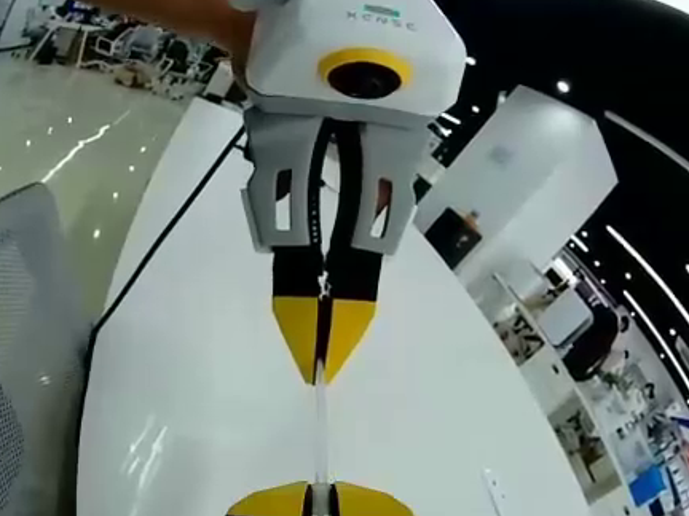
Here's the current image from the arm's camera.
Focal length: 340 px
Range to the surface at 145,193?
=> Seen from the camera, the surface at 145,193 lies at a depth of 49.4 cm.
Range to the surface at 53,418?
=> Seen from the camera, the surface at 53,418 lies at a depth of 17.2 cm.
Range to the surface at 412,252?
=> Seen from the camera, the surface at 412,252 lies at a depth of 118.5 cm.
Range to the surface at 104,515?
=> Seen from the camera, the surface at 104,515 lies at a depth of 14.3 cm.
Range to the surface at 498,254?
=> Seen from the camera, the surface at 498,254 lies at a depth of 270.6 cm.
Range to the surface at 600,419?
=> Seen from the camera, the surface at 600,419 lies at a depth of 163.6 cm.
